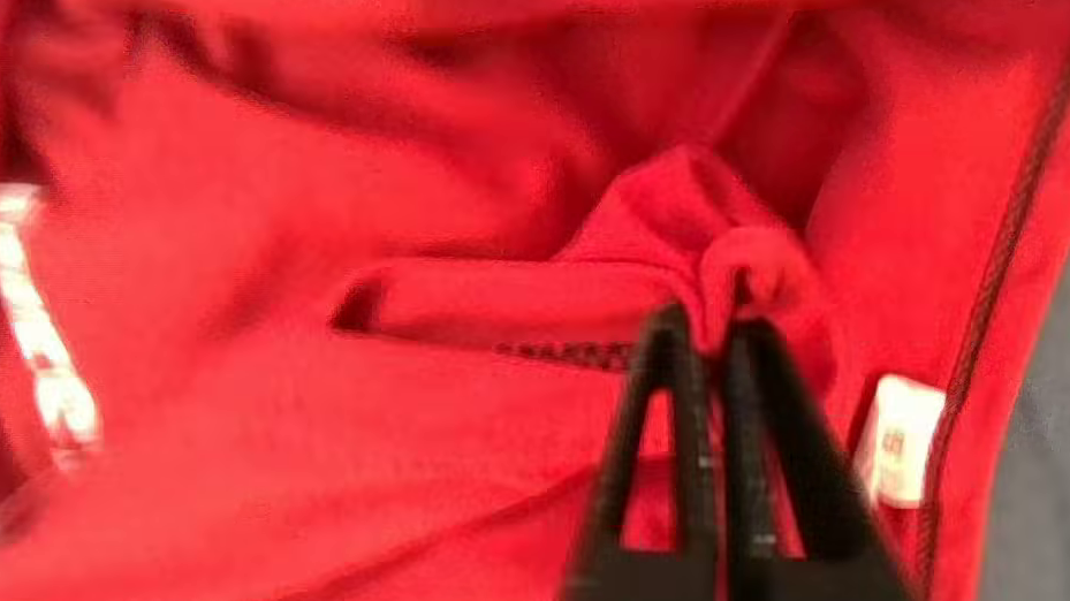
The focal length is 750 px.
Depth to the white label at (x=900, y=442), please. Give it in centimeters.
The range from the camera to the white label at (x=900, y=442) is 15.0 centimeters.
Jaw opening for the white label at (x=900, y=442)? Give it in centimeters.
A gripper closing on the white label at (x=900, y=442) needs an opening of about 1.4 centimeters.
